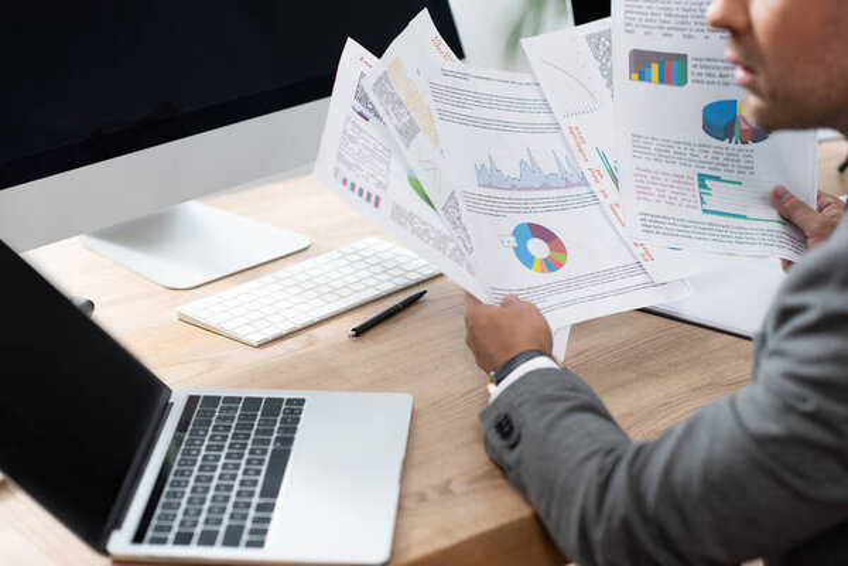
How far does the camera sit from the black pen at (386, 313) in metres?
1.38 meters

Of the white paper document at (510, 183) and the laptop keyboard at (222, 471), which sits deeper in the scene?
the white paper document

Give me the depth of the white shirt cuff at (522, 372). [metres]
1.18 meters

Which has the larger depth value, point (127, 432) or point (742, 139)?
point (742, 139)

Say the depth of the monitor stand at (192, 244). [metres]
1.55 meters

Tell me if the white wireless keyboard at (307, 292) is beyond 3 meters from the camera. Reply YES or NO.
NO

